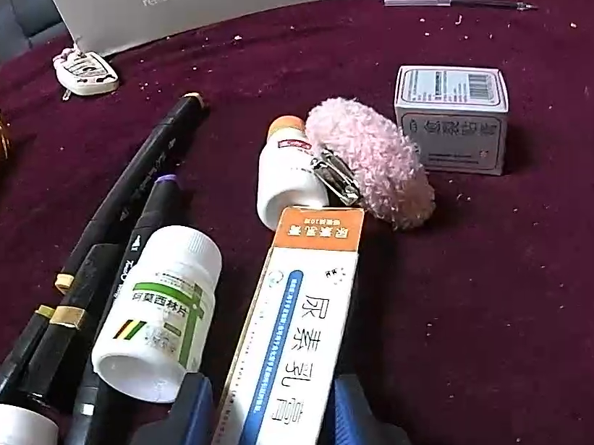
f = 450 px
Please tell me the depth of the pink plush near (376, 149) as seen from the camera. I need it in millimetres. 141 mm
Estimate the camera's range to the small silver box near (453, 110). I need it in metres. 0.152 m
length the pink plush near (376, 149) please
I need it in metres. 0.057 m
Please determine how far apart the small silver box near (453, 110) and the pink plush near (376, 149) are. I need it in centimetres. 4.2 cm
